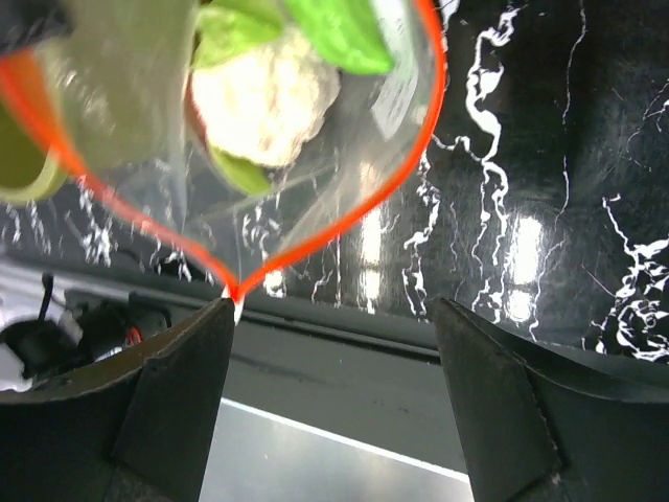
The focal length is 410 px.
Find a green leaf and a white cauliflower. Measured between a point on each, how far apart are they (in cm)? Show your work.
Green leaf: at (247, 177), depth ≈ 30.6 cm
White cauliflower: at (263, 101), depth ≈ 25.7 cm
Gap across the image ≈ 4.4 cm
Depth gap = 30.6 - 25.7 = 4.9 cm
Straight-line distance = √(gap across the image² + depth gap²) = √(4.4² + 4.9²) = 6.6 cm
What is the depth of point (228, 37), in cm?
21.6
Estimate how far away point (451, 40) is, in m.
0.29
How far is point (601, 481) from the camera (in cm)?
6.0
